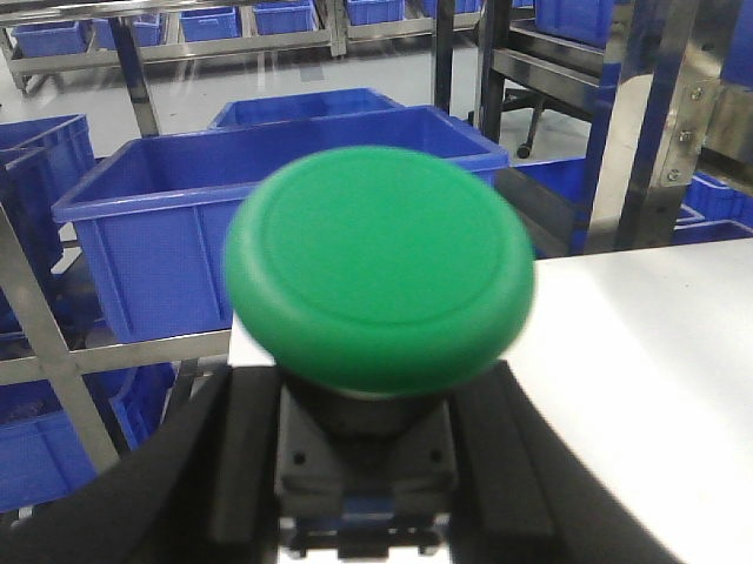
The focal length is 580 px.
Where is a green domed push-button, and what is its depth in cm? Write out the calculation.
Location: (380, 267)
Edges: (226, 272), (532, 272)
Apparent size = 532 - 226 = 306 px
Real size: about 4.2 cm
Depth = focal length * real size / apparent size = 580 * 4.2 / 306 = 8.0 cm
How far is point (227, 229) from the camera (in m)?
0.62
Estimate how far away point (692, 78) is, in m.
0.62
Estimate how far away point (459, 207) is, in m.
0.09
